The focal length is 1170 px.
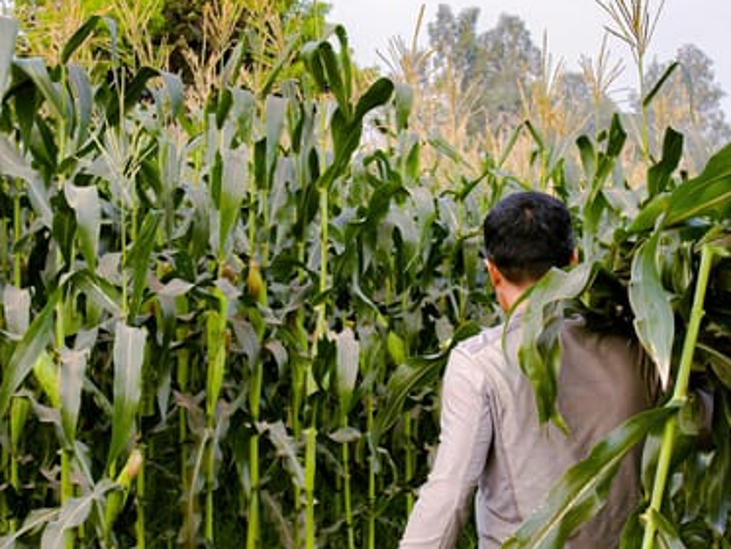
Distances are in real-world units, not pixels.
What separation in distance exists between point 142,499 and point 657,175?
2224 mm

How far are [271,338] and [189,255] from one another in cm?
42

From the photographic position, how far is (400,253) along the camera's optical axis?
15.3ft

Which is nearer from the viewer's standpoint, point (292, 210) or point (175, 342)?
point (175, 342)

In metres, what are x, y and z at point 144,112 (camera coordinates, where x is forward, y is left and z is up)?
(5.00, 0.94, 0.68)

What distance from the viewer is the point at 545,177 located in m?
5.37

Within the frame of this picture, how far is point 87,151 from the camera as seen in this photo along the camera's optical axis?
13.9 feet

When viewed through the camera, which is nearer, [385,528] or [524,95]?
[385,528]

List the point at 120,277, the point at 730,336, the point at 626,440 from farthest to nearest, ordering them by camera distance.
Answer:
the point at 120,277
the point at 730,336
the point at 626,440

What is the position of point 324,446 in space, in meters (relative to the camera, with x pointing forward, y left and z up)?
(4.39, 0.16, -0.65)

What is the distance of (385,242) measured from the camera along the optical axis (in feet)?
14.6

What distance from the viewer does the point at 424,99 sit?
7.25m

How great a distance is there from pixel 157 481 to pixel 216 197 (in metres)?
1.55

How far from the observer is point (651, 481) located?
216 cm

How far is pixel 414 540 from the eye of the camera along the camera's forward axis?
244cm

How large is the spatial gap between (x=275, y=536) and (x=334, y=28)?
2073 millimetres

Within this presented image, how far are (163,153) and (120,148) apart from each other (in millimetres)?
320

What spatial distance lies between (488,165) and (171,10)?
1554 cm

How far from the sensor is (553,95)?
6.45 m

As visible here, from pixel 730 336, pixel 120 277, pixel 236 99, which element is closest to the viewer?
pixel 730 336

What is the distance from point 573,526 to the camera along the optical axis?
195 cm

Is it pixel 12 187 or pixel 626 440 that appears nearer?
pixel 626 440

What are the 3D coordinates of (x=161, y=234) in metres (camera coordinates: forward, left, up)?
(4.17, 0.73, 0.14)
